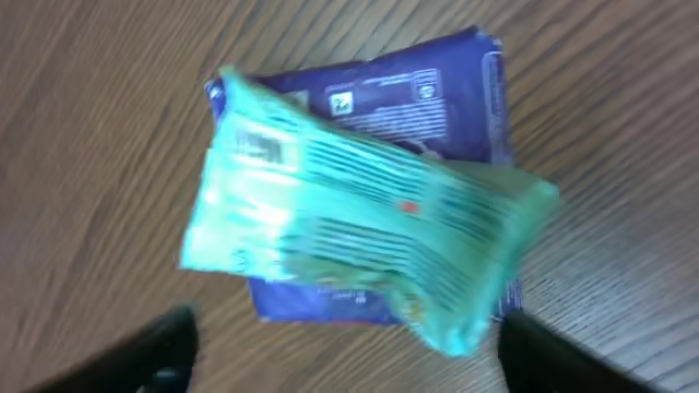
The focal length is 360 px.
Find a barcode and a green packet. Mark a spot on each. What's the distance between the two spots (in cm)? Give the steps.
Barcode: pixel (258, 146), depth ≈ 13.5 cm
Green packet: pixel (329, 211), depth ≈ 13.8 cm
Offset across the image ≈ 3.6 cm
Depth offset = 13.8 - 13.5 = 0.3 cm
Total distance = √(offset across the image² + depth offset²) = √(3.6² + 0.3²) = 3.6 cm
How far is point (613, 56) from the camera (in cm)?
16.5
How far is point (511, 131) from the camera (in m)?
0.18
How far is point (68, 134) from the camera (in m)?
0.26
